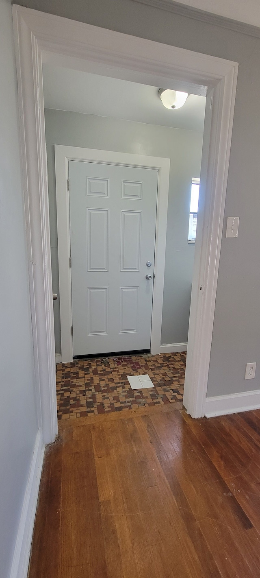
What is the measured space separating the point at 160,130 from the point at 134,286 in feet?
4.80

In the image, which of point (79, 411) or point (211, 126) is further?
point (79, 411)

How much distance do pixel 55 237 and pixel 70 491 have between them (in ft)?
5.80

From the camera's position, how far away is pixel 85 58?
110 cm

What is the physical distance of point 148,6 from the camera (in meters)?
1.09

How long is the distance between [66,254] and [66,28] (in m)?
1.44

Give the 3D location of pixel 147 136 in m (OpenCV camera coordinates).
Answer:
(0.16, -1.37, 2.20)

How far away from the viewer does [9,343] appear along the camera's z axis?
80cm

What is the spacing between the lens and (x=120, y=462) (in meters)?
1.29

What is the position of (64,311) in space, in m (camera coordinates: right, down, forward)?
(-0.62, 0.21, 2.30)

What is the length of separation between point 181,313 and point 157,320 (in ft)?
0.95

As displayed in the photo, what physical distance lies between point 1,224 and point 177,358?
2.21m

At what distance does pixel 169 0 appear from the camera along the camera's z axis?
1082mm

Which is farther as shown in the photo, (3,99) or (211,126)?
(211,126)

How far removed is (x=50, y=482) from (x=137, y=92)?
2394 millimetres

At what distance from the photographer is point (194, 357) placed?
61.9 inches

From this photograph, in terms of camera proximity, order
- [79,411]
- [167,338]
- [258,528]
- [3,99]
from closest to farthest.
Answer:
[3,99], [258,528], [79,411], [167,338]

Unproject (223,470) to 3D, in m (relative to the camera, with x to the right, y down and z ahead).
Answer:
(0.49, 0.94, 1.27)

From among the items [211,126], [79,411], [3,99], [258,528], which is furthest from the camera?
[79,411]

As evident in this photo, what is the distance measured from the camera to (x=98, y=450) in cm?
136

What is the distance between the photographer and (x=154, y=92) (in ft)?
5.56

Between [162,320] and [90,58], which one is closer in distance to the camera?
[90,58]

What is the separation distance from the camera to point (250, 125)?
4.36 feet
